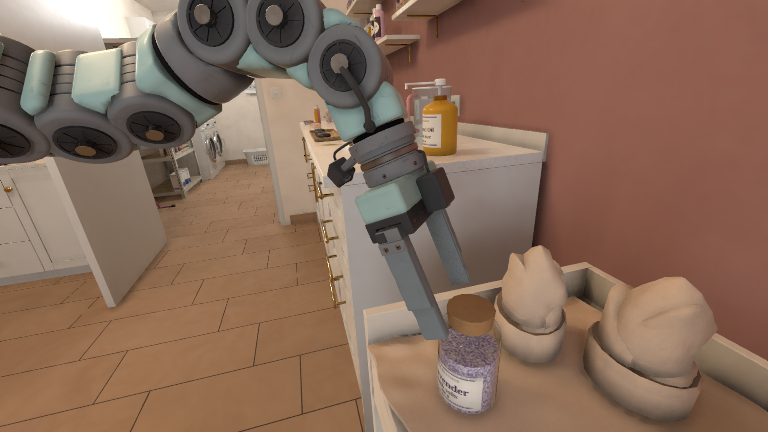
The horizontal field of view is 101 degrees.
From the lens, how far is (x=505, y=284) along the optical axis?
42.4 cm

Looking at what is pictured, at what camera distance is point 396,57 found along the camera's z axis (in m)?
1.98

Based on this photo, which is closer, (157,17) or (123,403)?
(123,403)

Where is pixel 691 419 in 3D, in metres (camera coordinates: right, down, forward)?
(0.329, 0.218, 0.339)

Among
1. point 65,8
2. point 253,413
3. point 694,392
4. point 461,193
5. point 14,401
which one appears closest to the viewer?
point 694,392

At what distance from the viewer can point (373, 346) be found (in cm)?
45.8

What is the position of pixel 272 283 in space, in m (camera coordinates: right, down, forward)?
(-0.711, 0.430, 2.019)

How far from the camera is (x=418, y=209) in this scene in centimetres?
29.4

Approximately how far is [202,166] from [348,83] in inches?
210.15

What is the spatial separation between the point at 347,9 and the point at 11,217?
2662 mm

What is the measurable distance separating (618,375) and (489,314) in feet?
0.53

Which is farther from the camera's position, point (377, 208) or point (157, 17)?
point (157, 17)

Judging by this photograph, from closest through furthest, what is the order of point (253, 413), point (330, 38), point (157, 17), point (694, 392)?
1. point (330, 38)
2. point (694, 392)
3. point (253, 413)
4. point (157, 17)

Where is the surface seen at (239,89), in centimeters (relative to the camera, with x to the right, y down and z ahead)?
(-15.2, -13.3, 33.3)

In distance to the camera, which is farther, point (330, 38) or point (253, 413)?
point (253, 413)

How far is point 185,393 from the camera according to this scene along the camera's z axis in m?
1.28

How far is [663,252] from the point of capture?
0.64m

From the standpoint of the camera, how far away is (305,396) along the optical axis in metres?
1.24

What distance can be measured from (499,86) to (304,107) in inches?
78.24

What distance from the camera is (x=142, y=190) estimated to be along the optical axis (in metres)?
2.42

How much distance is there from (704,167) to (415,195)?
59.2 centimetres

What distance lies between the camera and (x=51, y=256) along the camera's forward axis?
7.126 ft

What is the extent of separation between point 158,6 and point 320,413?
621.1cm
